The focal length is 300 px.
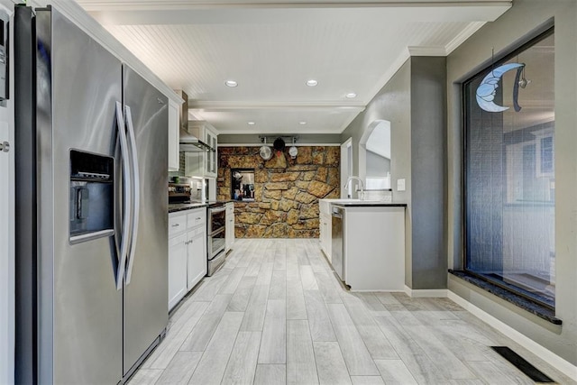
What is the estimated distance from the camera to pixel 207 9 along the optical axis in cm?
212

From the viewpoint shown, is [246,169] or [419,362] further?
[246,169]

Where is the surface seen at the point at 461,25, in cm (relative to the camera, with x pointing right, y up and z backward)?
(150, 145, -256)

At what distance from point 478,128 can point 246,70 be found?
8.22 ft

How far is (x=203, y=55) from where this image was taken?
311 cm

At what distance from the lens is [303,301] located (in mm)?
2840

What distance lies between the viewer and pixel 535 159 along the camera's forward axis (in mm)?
2033

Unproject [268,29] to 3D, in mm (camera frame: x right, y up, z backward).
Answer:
(-177, 1427, -2584)

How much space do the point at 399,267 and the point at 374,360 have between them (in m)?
1.52

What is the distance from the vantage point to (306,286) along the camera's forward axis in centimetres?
331

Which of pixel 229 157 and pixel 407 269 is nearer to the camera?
pixel 407 269

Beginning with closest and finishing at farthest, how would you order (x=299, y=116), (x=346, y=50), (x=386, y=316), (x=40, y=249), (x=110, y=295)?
(x=40, y=249) < (x=110, y=295) < (x=386, y=316) < (x=346, y=50) < (x=299, y=116)

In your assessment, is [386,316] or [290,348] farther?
[386,316]

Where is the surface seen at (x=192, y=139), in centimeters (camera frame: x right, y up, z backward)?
(-126, 70, -388)

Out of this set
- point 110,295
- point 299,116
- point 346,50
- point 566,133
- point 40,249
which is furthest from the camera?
point 299,116

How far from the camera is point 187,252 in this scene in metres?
2.95

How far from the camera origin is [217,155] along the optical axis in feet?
23.0

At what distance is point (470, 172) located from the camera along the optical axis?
277 cm

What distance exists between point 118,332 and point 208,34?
2.45m

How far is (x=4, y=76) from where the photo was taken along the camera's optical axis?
1019 mm

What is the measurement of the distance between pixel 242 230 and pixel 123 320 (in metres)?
5.45

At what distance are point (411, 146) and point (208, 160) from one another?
399cm

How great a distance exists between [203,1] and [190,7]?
0.10 metres
